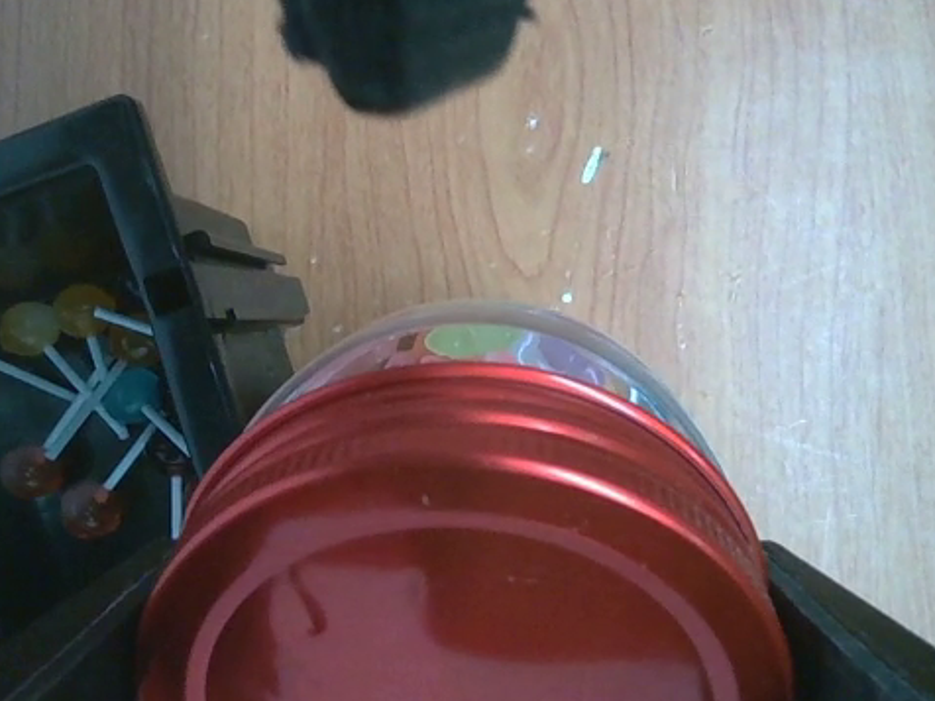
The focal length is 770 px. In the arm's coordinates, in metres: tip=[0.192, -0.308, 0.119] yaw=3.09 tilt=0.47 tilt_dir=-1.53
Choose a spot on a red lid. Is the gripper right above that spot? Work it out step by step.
Red lid: at (450, 568)
Going straight down, the gripper lands at: (468, 588)
Gap right in the image: about 0.000 m
Gap up in the image: about 0.010 m
Image right, in the arm's axes = (cos(yaw), sin(yaw)) = (cos(3.09), sin(3.09)) = (-0.999, 0.052)
Image up, in the arm's axes = (-sin(yaw), cos(yaw)) = (-0.052, -0.999)
Move = gap right * image right + gap up * image up = 0.000 * (-0.999, 0.052) + 0.010 * (-0.052, -0.999) = (-0.001, -0.010) m
Target = tip + move = (0.192, -0.308) + (-0.001, -0.010) = (0.191, -0.318) m
Length of the move = sqrt((-0.001)^2 + (-0.010)^2) = 0.010 m
Lined up (within 0.02 m)? 0.010 < 0.02, so yes
